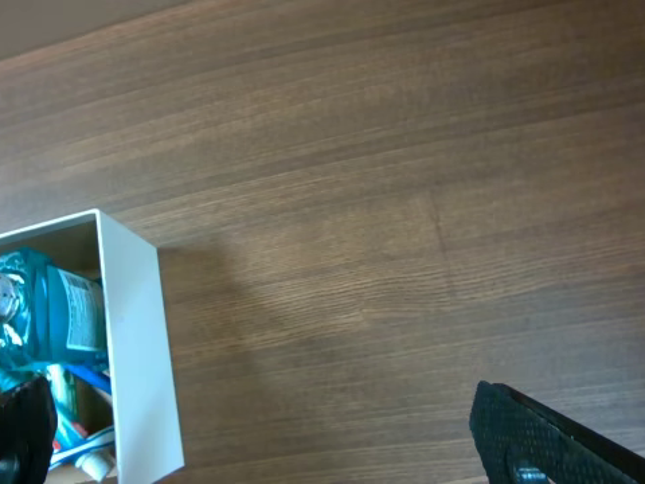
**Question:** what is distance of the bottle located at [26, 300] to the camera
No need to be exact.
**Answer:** approx. 256 mm

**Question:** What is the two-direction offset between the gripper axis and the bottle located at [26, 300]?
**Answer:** left 147 mm, then down 68 mm

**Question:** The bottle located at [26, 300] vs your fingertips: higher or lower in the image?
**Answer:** higher

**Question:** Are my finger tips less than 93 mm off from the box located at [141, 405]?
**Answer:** no

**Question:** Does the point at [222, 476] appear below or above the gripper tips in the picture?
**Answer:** below

